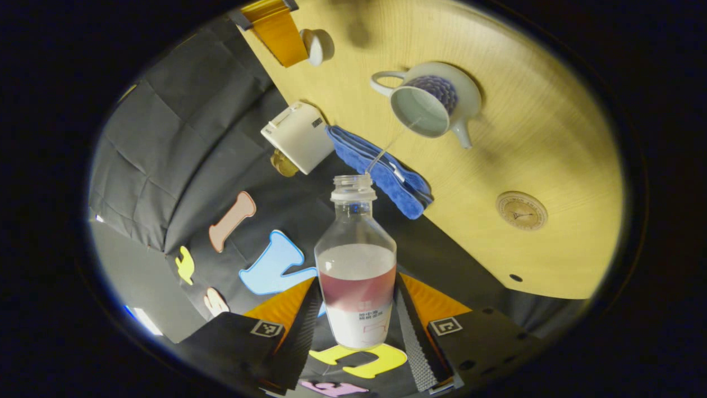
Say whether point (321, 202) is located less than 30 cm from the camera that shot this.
No
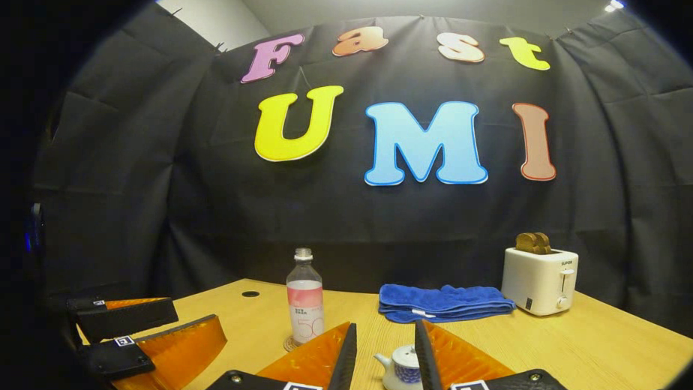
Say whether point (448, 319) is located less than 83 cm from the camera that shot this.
Yes
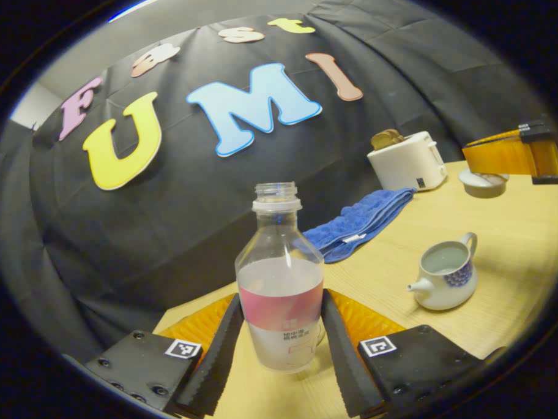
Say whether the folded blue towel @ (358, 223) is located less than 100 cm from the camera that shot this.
Yes
